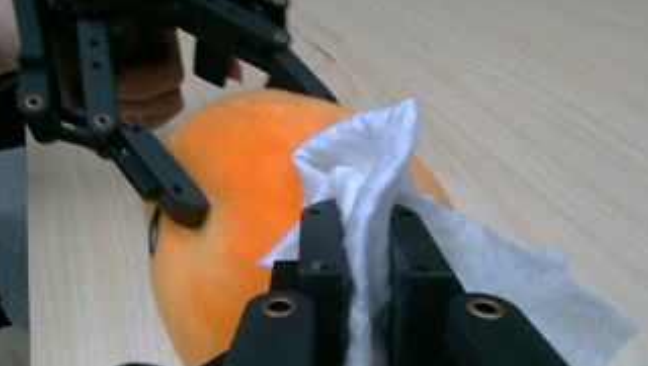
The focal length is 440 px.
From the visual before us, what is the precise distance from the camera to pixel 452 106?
1.090 ft

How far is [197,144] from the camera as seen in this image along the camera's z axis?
0.524 ft

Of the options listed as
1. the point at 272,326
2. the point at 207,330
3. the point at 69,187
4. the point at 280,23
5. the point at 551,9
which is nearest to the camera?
the point at 272,326

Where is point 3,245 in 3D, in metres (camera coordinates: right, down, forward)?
(-0.861, 0.168, 1.141)

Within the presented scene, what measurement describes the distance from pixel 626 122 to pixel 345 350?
30.9 centimetres

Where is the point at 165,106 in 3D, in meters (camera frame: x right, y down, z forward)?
(-0.082, -0.039, 0.225)

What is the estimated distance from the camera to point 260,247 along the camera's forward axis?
115mm

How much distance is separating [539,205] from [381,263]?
0.20 meters

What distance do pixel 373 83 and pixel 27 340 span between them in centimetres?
33.5

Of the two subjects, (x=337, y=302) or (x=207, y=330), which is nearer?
(x=337, y=302)

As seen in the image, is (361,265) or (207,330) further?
(207,330)

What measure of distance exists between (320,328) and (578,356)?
0.236 feet

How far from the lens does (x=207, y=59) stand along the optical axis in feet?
0.70

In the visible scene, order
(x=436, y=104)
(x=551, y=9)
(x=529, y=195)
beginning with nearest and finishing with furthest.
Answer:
(x=529, y=195) → (x=436, y=104) → (x=551, y=9)

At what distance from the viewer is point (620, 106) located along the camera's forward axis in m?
0.32

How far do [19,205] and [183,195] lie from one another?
1.39 meters

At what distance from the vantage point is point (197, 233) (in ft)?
0.46

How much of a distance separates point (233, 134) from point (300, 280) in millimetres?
86

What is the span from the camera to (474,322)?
0.06 metres

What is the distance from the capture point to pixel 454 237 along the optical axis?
0.12 metres

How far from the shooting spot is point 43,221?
0.28 m

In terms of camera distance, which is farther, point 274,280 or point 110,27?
point 110,27

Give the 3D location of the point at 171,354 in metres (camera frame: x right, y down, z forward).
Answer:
(-0.073, 0.082, 0.203)
